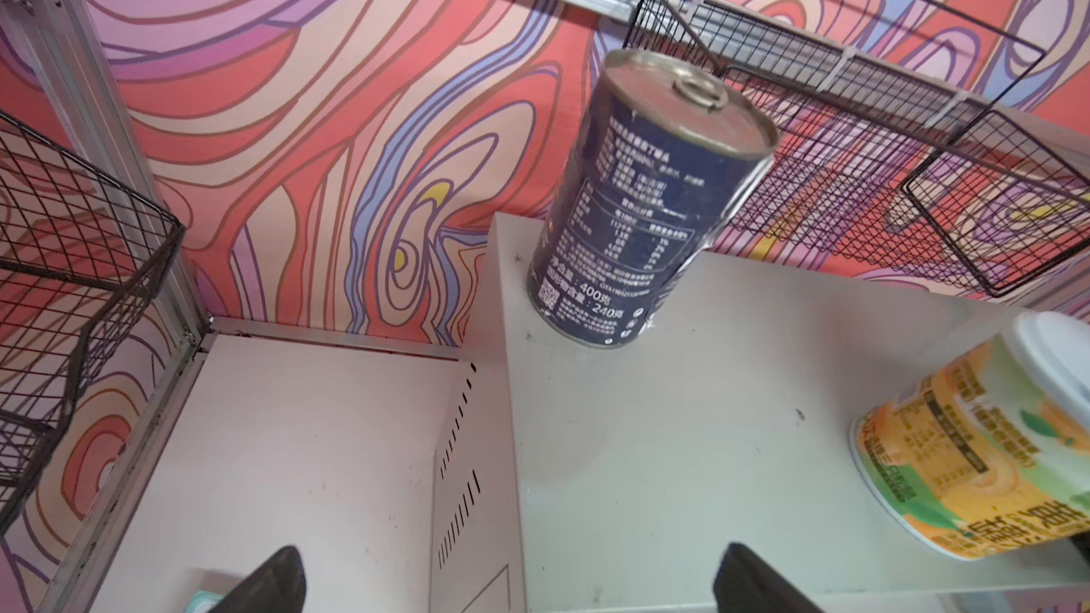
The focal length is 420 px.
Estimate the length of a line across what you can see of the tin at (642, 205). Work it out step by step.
Physical span: about 6.8 cm
Opposite edges: (564, 176), (717, 233)
Apparent span = sqrt((717 - 564)^2 + (233 - 176)^2) = 163 px
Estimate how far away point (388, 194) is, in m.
0.479
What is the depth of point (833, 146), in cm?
47.1
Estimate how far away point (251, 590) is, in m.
0.078
